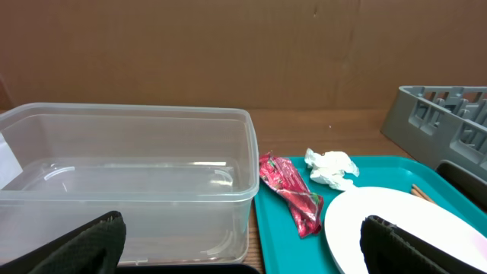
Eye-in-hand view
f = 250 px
Question: Does the teal tray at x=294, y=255 lie closer than 48cm to the tips of the claw?
Answer: Yes

Question: distance camera the small white tissue
No need to be exact.
Answer: 38cm

Question: I need to line up with the small white tissue. How far sideways? No need to be exact.
Answer: Right 14cm

